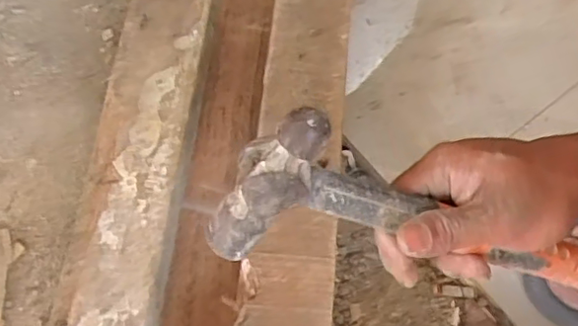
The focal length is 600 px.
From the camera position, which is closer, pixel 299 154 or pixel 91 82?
pixel 299 154

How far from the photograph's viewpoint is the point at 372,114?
1.797 feet

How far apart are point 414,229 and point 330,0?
28.1 cm

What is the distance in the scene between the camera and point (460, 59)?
56.5 centimetres

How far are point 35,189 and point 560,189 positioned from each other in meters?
0.429

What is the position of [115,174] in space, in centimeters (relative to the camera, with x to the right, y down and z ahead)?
(-12.3, 0.8, 43.7)

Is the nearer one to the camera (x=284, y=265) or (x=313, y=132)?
(x=313, y=132)

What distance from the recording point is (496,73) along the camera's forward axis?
1.823 ft

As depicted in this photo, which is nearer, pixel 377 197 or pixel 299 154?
pixel 299 154

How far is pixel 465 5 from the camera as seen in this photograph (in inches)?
23.18

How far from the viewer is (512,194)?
309 mm

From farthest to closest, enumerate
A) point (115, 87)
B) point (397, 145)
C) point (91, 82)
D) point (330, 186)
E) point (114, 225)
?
point (91, 82) > point (397, 145) > point (115, 87) > point (114, 225) > point (330, 186)

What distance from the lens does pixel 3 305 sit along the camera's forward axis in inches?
19.62

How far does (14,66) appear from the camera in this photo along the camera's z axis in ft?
1.923

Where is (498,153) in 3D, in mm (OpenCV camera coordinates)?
(114, -5, 319)

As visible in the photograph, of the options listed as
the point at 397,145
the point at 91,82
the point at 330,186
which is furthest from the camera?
the point at 91,82

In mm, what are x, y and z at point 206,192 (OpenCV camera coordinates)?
(-66, 24, 492)

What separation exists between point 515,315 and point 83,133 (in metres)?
0.410

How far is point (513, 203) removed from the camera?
30.8 centimetres

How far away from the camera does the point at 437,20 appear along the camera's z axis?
0.581 metres

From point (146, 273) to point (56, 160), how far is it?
196 millimetres

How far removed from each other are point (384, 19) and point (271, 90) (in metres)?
0.178

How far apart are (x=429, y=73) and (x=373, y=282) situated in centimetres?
20.5
